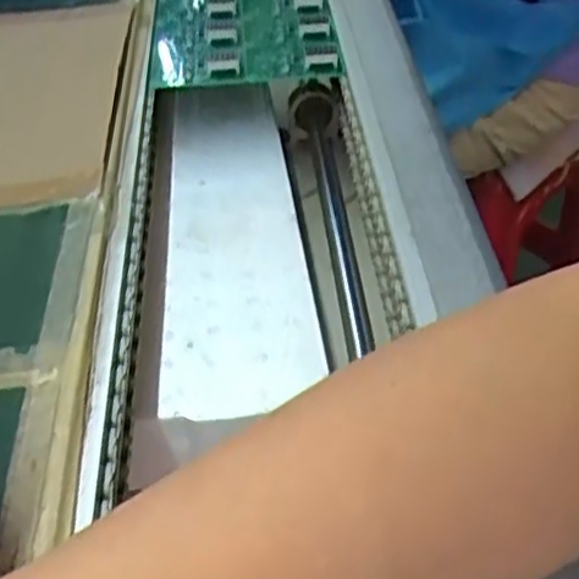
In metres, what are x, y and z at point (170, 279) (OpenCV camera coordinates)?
(-0.073, -0.006, 0.508)

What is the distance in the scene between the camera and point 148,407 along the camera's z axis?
0.418 m

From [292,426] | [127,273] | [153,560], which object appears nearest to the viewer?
[153,560]

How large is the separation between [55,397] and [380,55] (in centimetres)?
39.4

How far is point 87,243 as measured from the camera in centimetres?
43.2

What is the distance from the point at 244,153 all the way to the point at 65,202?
0.617ft

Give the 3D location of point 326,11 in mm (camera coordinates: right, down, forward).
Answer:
(32, -236, 722)

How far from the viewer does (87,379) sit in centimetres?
36.0

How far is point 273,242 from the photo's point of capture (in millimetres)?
535

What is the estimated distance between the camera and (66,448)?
0.322 metres

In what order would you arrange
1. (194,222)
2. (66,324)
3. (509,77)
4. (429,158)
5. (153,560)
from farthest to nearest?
(509,77), (194,222), (429,158), (66,324), (153,560)

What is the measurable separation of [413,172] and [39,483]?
0.277 metres

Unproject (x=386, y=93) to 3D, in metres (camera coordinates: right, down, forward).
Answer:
(0.066, -0.133, 0.573)

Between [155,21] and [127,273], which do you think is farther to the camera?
[155,21]

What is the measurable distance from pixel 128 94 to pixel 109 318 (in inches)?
9.43

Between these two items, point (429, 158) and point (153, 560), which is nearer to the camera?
point (153, 560)

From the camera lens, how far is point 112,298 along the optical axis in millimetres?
410

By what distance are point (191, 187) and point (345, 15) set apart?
229 mm

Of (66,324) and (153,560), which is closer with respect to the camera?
(153,560)

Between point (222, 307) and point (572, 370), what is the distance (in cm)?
29.1

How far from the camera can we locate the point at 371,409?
0.649 feet

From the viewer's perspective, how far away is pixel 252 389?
43.1 cm

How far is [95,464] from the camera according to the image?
330 mm
